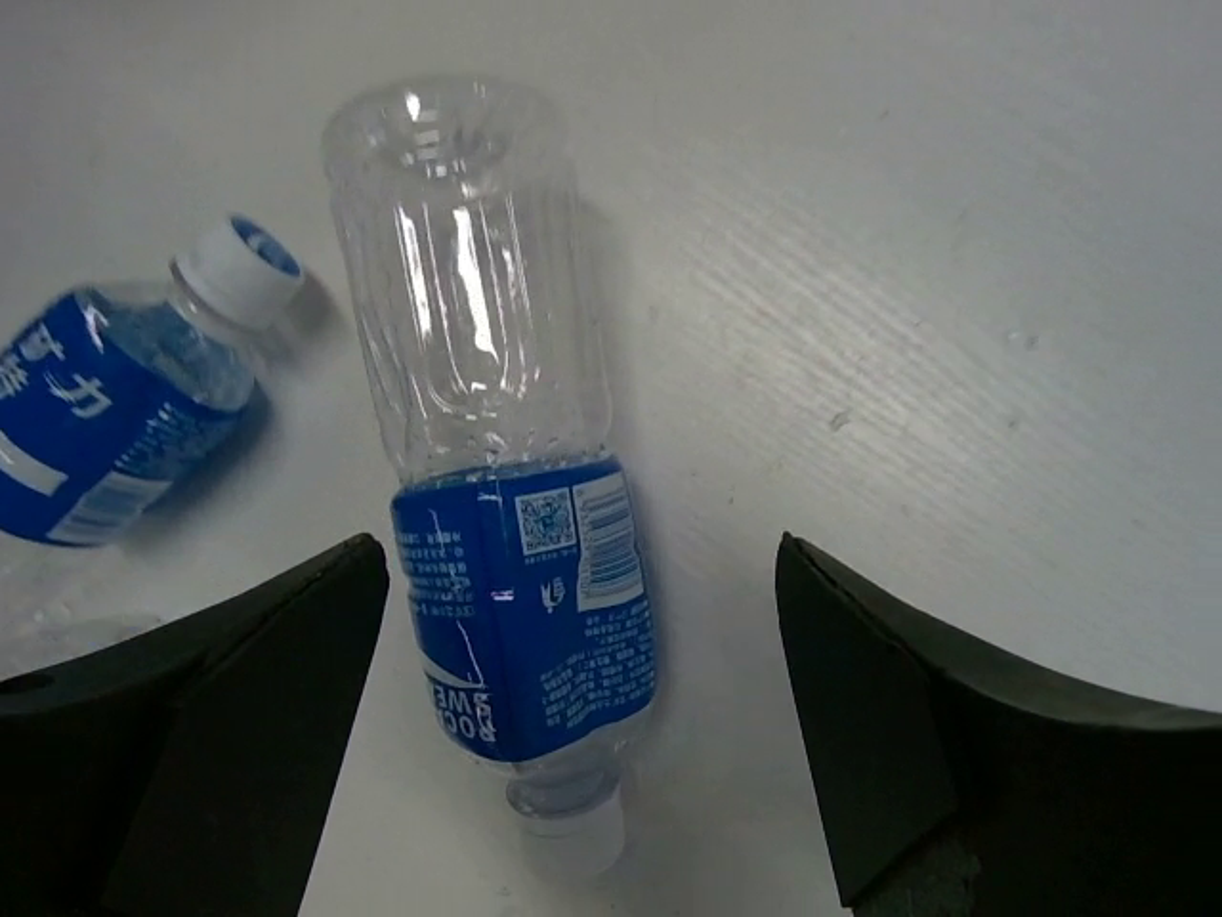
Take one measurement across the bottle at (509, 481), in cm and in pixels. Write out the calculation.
True span ≈ 26.2 cm
Opposite edges: (431, 79), (586, 876)
Span in the image = √((586 - 431)² + (876 - 79)²) = 812 px
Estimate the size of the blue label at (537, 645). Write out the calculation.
True span ≈ 6.8 cm
Opposite edges: (505, 478), (558, 748)
Span in the image = √((558 - 505)² + (748 - 478)²) = 275 px
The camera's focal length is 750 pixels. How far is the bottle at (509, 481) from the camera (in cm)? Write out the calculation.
Distance from the camera = focal length × true span / span in the image = 750 × 26.2 / 812 = 24.2 cm
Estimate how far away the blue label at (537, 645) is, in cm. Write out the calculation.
Distance from the camera = focal length × true span / span in the image = 750 × 6.8 / 275 = 18.5 cm
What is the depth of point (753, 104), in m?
0.225
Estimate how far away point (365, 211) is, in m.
0.256
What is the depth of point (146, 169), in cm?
27.9
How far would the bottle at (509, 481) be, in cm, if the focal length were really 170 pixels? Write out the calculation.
Distance from the camera = focal length × true span / span in the image = 170 × 26.2 / 812 = 5.5 cm
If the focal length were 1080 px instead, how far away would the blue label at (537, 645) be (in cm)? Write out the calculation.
Distance from the camera = focal length × true span / span in the image = 1080 × 6.8 / 275 = 26.7 cm
